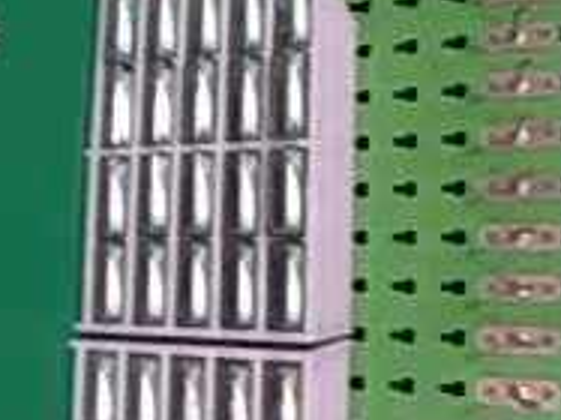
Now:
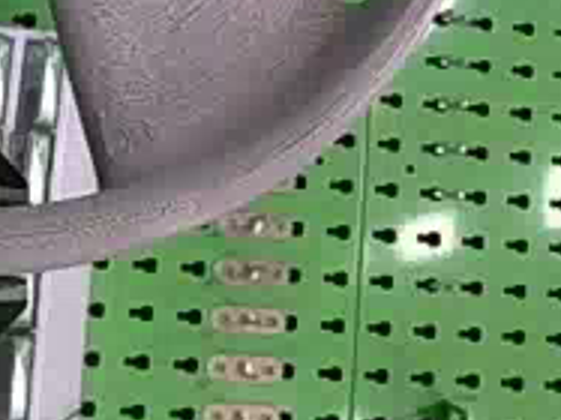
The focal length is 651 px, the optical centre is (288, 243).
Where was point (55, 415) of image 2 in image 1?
[329, 325]
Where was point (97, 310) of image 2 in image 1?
[361, 238]
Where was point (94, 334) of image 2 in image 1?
[360, 260]
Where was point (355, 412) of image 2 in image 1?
out of view
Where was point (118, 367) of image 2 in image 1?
[385, 292]
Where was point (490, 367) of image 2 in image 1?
out of view
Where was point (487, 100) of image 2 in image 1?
out of view
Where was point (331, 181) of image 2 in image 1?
out of view
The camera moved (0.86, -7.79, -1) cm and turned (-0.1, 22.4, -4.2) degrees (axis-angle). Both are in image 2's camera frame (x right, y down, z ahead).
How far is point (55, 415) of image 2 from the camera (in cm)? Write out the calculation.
Match in image 1: (329, 325)
Lens distortion: small
With the camera's turn undone = (329, 325) rotated by (0.1, -22.4, 4.2) degrees = (60, 322)
Shift in y = 322 - 415 = -93 px
Pixels from centre = 322 - 243 = 79 px
Depth = (focal length * move down - pixels from centre * move ahead) / shift = (651 * (-7.79) - 79 * (-1)) / (-93) = (-5071.29 - (-79)) / (-93) = -4992.29 / (-93) = 53.7 cm
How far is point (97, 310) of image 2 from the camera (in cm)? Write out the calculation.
Match in image 1: (361, 238)
Lens distortion: small
With the camera's turn undone = (361, 238) rotated by (0.1, -22.4, 4.2) degrees = (102, 233)
Shift in y = 233 - 310 = -77 px
Pixels from centre = 233 - 243 = -10 px
Depth = (focal length * move down - pixels from centre * move ahead) / shift = (651 * (-7.79) - (-10) * (-1)) / (-77) = (-5071.29 - 10) / (-77) = -5081.29 / (-77) = 66.0 cm
